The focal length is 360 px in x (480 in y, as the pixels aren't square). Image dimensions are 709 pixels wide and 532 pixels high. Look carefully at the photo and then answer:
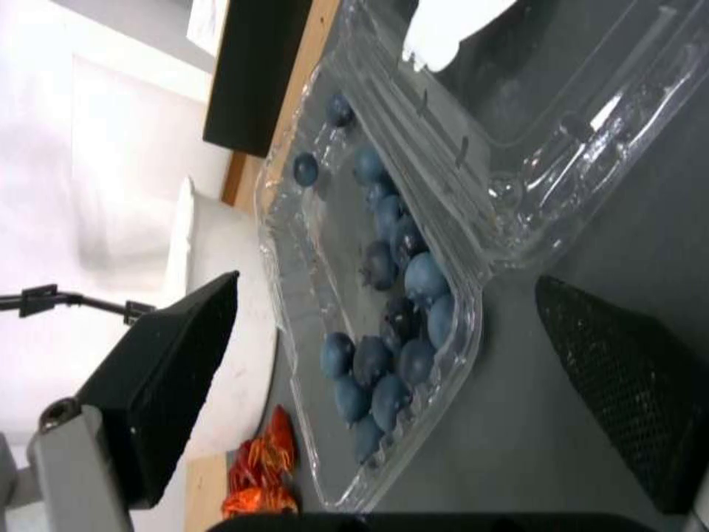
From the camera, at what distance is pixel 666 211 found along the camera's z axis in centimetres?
9.6

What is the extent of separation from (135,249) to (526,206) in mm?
759

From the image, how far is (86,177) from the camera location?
59.3cm

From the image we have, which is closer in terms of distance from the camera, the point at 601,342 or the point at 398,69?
the point at 601,342

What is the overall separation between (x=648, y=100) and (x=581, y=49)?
28 mm

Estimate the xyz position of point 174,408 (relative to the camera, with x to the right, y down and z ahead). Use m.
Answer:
(-0.042, 0.024, 0.083)

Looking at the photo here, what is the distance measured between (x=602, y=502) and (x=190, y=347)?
0.384 ft

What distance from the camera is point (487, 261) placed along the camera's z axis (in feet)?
0.47

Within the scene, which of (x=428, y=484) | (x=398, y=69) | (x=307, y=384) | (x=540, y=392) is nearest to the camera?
(x=540, y=392)

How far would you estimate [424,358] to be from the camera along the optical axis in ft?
0.47

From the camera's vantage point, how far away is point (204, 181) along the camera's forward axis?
0.64 metres

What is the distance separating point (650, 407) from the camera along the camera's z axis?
7.5 centimetres

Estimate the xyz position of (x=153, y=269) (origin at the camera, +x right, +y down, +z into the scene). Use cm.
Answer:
(-42.0, -0.1, 74.2)

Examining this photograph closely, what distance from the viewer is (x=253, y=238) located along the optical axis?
0.35m

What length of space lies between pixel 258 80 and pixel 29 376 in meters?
0.85

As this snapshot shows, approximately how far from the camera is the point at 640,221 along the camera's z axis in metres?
0.10

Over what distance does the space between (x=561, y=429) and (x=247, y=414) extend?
0.28 metres

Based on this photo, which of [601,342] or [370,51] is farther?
[370,51]

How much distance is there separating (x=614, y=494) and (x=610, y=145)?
0.08 metres

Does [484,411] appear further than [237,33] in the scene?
No

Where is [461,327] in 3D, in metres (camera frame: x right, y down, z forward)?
(0.040, 0.016, 0.137)

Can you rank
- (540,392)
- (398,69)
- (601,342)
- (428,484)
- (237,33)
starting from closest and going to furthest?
(601,342) < (540,392) < (428,484) < (398,69) < (237,33)

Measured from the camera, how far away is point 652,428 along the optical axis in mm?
74
